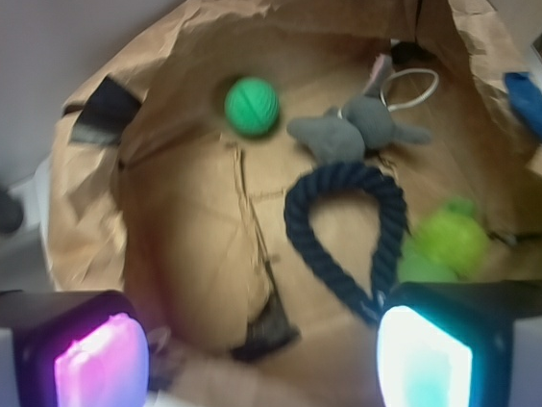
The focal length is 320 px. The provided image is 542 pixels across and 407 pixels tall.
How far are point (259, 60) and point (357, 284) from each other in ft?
0.58

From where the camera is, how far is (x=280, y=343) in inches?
8.45

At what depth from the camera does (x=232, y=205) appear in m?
0.24

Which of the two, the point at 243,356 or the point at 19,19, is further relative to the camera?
the point at 243,356

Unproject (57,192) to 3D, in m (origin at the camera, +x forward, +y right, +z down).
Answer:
(0.138, -0.099, -0.005)

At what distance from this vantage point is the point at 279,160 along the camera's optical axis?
242 millimetres

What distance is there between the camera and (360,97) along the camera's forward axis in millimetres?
208

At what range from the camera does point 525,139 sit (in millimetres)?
141

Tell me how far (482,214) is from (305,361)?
158 millimetres

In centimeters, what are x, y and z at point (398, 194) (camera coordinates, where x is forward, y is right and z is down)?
(19.9, 7.9, -0.5)

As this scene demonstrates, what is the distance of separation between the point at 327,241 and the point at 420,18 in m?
0.15

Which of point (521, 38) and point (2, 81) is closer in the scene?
point (2, 81)

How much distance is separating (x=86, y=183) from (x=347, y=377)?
196mm

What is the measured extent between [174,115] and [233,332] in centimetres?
16.6

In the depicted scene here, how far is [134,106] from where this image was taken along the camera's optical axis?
160mm

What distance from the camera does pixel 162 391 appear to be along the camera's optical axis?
0.11 m

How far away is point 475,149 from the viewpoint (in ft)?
0.75

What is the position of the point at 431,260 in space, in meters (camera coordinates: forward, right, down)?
(0.192, 0.096, 0.034)

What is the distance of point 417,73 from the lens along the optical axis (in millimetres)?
240

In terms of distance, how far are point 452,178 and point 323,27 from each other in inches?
5.57

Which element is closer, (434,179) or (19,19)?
(19,19)
